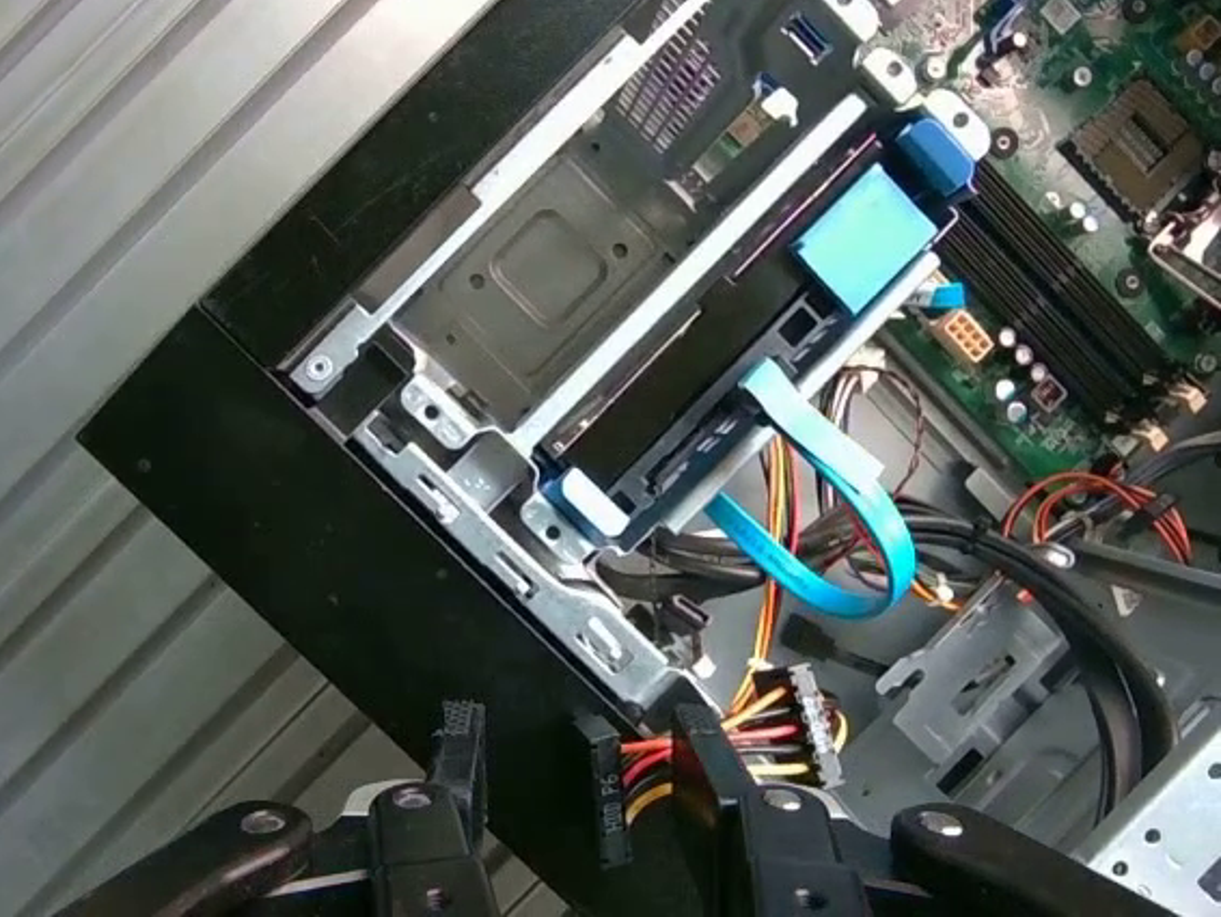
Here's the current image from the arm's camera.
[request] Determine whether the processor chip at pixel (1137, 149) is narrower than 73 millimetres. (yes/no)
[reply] yes
